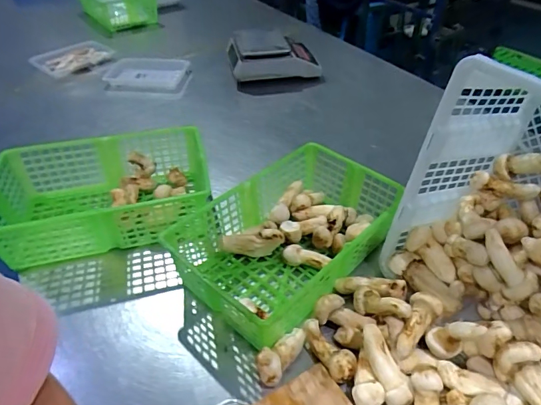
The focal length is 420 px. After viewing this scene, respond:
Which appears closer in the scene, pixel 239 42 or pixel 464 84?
pixel 464 84

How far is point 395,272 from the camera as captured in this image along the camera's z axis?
0.621m

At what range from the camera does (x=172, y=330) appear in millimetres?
593

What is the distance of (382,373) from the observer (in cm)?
50.4

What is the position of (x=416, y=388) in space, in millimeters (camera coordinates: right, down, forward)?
(170, 215, 481)

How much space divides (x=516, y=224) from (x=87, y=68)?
1133 mm

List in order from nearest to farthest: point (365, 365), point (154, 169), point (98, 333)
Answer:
1. point (365, 365)
2. point (98, 333)
3. point (154, 169)

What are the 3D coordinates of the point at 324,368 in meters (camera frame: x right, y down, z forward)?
(0.068, 0.209, 0.530)

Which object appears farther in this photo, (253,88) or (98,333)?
(253,88)

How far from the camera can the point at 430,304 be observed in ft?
1.793

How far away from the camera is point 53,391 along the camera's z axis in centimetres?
34.9

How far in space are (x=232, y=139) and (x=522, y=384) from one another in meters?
0.692

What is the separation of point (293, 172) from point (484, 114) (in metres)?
0.331

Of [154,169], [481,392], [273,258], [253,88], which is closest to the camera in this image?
[481,392]

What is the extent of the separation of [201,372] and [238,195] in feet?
0.842

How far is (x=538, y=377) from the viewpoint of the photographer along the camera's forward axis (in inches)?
17.46

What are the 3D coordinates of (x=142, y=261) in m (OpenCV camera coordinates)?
(-0.202, 0.092, 0.674)

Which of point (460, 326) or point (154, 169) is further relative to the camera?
point (154, 169)

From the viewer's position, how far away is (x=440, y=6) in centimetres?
243.8

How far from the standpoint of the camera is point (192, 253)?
2.158 ft

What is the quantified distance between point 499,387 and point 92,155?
2.352 ft

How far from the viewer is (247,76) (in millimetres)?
1104

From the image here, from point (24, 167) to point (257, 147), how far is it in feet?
1.443
